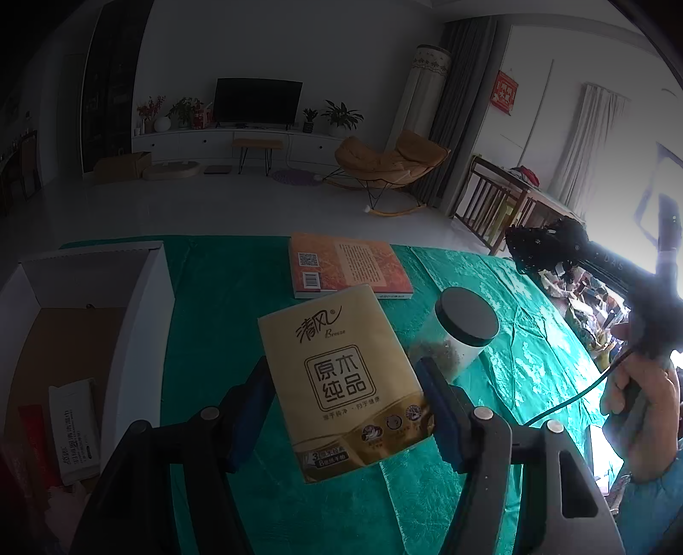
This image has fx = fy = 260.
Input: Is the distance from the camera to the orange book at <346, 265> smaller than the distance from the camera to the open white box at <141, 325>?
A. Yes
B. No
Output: B
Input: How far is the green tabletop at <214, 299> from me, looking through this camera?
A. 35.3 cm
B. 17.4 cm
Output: A
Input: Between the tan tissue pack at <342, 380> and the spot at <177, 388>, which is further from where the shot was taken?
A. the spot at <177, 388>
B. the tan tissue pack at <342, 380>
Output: A
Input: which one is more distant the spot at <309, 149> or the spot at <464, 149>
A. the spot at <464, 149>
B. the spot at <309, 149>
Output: B
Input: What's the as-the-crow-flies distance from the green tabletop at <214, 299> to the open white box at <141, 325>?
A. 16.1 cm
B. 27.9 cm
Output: A
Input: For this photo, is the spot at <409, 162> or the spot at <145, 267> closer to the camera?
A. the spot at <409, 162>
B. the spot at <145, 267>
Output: B
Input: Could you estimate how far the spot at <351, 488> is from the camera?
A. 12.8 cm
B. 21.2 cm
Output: B
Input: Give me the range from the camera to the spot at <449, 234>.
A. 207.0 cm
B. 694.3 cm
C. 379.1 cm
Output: A
